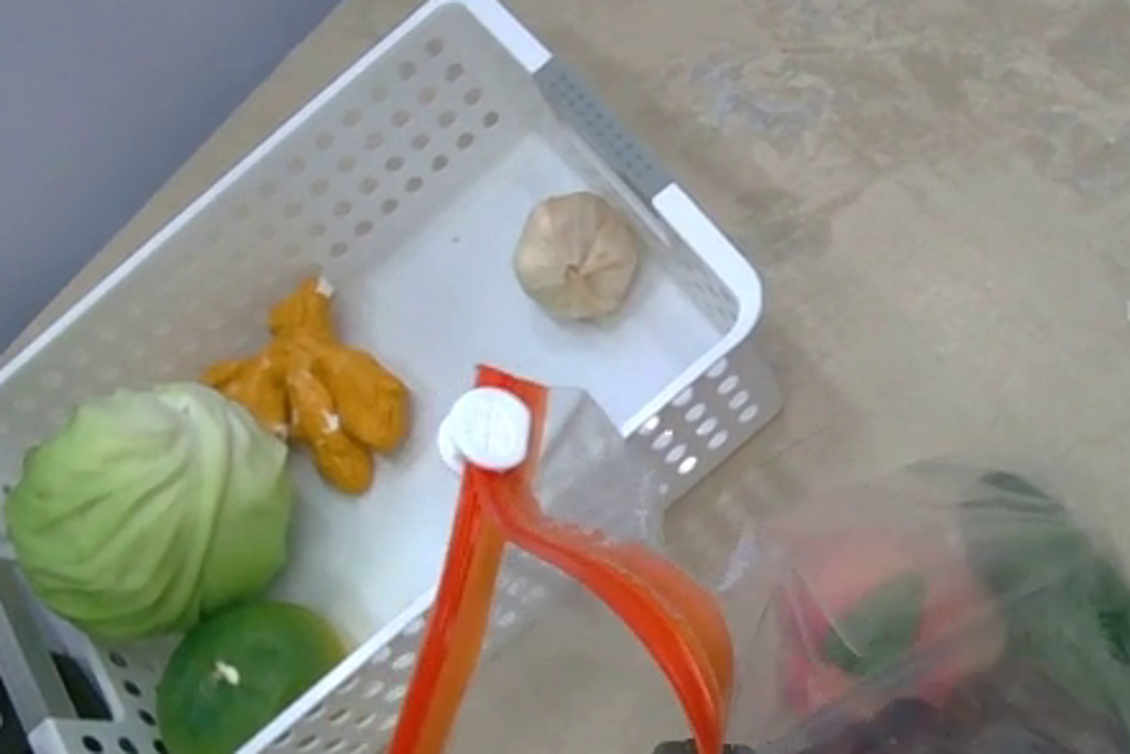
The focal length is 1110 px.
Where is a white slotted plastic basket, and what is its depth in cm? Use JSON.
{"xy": [384, 190], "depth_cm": 48.7}
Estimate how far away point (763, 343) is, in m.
0.452
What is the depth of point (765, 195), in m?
0.473
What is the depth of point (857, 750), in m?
0.406
